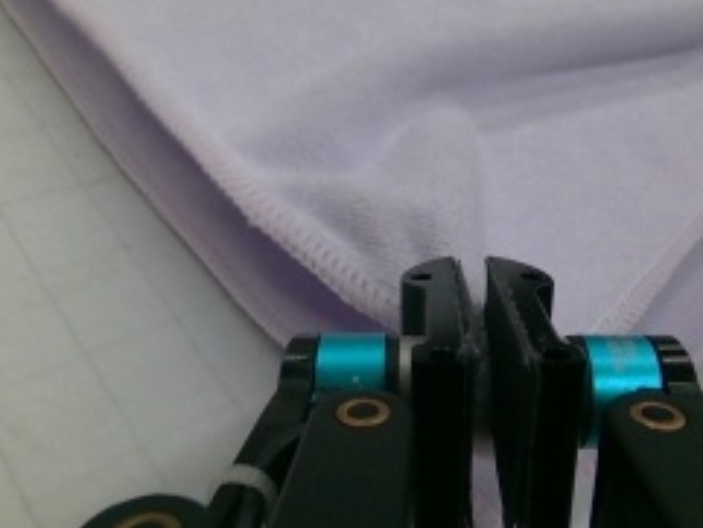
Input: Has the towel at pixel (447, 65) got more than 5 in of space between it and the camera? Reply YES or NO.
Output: YES.
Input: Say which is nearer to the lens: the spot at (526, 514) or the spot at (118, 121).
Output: The spot at (526, 514).
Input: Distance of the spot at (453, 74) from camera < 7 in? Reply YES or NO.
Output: NO.
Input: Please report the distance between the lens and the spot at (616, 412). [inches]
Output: 2.7 in.
